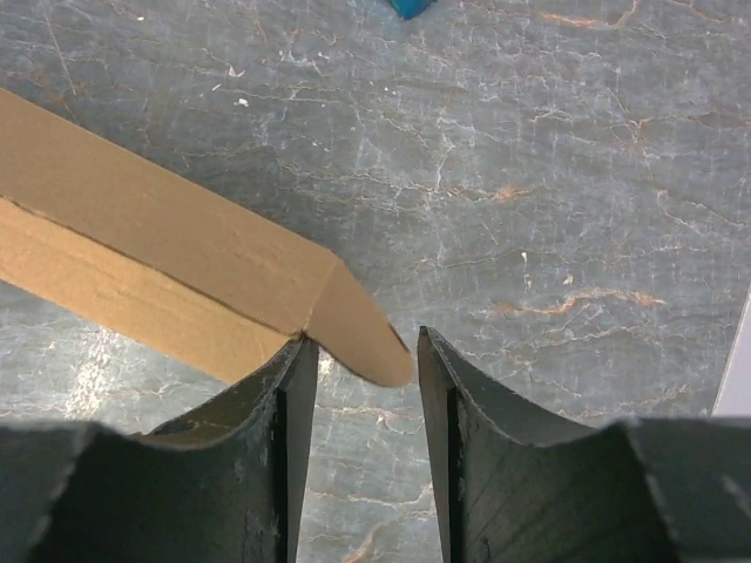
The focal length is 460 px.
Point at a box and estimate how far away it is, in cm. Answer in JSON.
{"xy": [110, 237], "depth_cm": 15.5}
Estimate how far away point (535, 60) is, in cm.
40.7
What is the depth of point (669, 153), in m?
0.429
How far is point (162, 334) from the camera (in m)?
0.169
